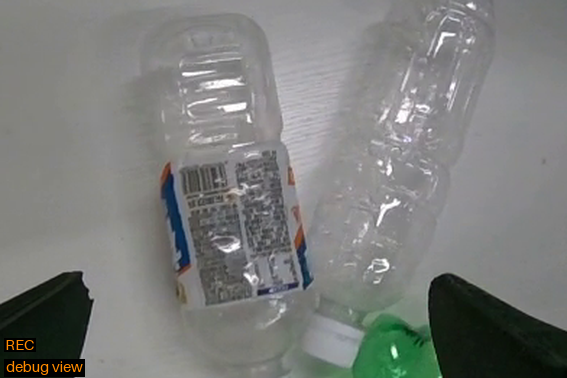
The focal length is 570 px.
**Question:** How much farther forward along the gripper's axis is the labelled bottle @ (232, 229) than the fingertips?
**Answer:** 8.0 cm

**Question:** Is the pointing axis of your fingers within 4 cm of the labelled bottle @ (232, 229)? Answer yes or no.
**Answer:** no

